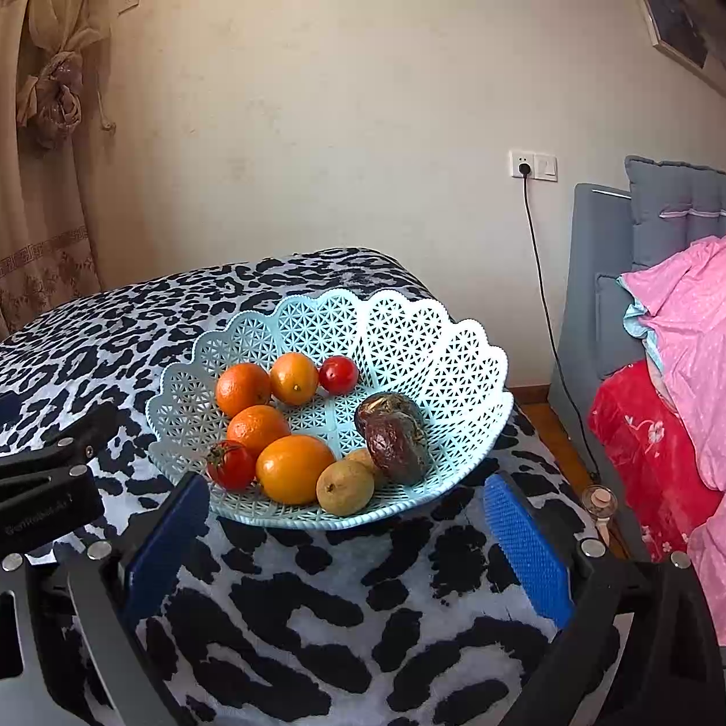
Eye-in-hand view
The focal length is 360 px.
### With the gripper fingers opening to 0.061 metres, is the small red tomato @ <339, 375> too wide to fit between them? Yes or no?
No

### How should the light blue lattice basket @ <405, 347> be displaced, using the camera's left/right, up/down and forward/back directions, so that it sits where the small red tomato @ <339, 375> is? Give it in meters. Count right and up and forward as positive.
(-0.052, -0.022, -0.017)

